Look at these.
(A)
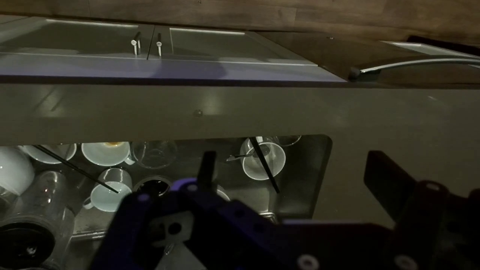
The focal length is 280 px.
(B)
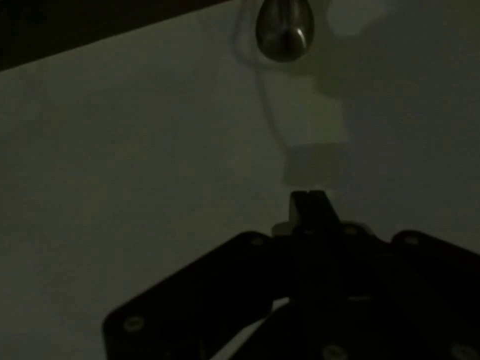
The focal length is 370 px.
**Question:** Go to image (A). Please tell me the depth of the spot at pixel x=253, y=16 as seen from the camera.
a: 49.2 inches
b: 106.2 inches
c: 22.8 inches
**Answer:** a

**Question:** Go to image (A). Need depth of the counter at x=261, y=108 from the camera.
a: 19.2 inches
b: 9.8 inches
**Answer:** a

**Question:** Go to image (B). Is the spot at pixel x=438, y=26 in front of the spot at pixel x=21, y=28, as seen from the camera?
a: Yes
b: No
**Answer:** a

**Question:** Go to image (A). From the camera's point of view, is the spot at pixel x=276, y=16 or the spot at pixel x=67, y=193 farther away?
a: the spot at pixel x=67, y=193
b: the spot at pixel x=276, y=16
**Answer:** b

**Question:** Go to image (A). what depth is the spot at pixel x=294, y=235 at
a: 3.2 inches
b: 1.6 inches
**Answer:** a

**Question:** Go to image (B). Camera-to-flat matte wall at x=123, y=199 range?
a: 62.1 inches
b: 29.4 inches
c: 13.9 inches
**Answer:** c

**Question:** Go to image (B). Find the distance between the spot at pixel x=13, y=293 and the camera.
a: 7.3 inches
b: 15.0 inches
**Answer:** b

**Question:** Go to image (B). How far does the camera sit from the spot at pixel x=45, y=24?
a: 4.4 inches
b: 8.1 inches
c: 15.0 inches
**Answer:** c

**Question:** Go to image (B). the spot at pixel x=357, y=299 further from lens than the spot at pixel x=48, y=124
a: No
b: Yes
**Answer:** a

